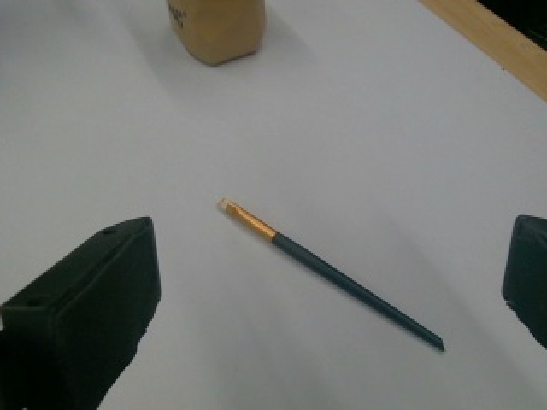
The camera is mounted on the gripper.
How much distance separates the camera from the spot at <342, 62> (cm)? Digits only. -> 31.4
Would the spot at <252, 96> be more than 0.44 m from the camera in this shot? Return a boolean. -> false
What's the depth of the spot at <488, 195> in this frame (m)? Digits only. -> 0.245
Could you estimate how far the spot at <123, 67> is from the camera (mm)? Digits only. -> 297
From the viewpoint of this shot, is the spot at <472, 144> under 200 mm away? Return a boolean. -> false
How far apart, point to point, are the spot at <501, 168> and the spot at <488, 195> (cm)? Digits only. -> 3.1
